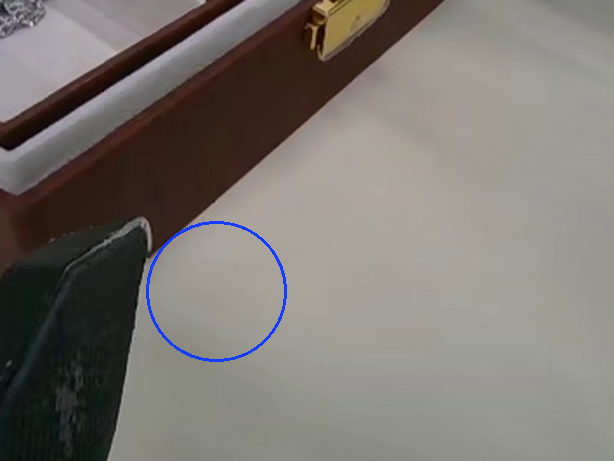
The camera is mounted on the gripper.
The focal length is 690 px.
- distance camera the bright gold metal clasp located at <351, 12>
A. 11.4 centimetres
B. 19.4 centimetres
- B
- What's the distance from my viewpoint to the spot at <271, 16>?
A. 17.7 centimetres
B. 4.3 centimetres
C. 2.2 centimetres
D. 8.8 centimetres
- A
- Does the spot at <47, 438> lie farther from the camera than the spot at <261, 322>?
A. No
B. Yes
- A
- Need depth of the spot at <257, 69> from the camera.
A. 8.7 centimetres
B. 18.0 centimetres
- B
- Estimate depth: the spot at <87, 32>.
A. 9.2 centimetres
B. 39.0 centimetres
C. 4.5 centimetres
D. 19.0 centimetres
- D
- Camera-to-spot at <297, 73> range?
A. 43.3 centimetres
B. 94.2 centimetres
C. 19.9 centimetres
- C
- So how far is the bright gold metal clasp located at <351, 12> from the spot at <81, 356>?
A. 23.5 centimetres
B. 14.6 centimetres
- B
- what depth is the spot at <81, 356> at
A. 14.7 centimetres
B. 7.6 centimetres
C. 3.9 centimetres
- B
